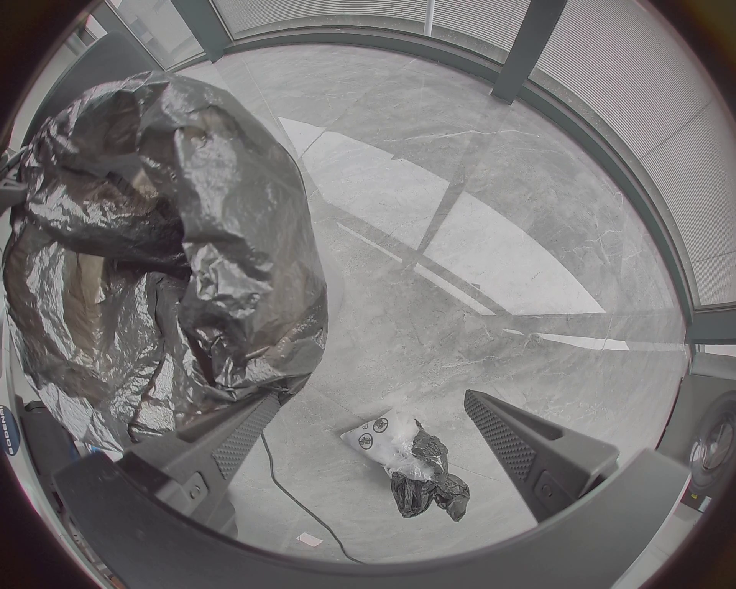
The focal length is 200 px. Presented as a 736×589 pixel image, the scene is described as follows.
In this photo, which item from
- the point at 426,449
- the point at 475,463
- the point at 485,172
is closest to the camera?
the point at 426,449

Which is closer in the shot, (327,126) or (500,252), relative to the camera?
(500,252)

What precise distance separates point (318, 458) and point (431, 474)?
0.213 metres

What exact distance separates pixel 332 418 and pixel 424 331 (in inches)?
8.49

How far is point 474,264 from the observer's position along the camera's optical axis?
31.3 centimetres

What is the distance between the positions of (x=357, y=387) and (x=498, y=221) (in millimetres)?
389

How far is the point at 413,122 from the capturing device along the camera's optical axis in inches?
13.78

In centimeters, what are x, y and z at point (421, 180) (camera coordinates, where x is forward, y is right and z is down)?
(33.4, 10.0, -21.4)

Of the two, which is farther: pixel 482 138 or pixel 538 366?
pixel 482 138

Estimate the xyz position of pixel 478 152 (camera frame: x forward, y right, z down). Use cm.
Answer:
(33.3, 23.5, -30.3)

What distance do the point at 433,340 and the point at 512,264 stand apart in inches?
7.93

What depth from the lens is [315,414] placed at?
307 mm

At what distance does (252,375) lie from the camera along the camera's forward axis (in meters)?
0.072

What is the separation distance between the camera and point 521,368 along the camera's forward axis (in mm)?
290

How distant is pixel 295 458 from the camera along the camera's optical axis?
30.1 cm

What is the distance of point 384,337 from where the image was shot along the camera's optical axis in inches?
12.33

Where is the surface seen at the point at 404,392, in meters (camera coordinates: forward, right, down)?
(0.303, 0.059, 0.159)

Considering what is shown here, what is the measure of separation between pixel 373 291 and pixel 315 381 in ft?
0.592

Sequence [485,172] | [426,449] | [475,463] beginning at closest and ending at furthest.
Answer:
[426,449], [475,463], [485,172]

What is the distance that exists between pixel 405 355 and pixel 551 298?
304mm

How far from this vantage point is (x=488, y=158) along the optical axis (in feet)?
1.084

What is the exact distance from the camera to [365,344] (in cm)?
31.4

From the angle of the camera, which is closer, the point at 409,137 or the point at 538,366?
the point at 538,366
